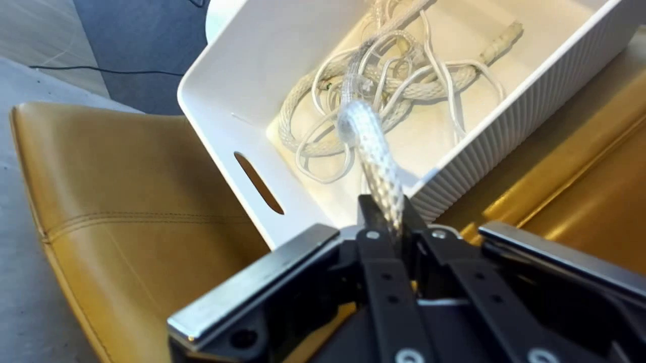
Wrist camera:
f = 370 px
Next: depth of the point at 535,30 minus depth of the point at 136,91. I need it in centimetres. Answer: -148.7
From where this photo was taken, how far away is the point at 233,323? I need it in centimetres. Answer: 9.0
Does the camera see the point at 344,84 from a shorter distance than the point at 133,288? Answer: No
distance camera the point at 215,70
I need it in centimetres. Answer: 43.9
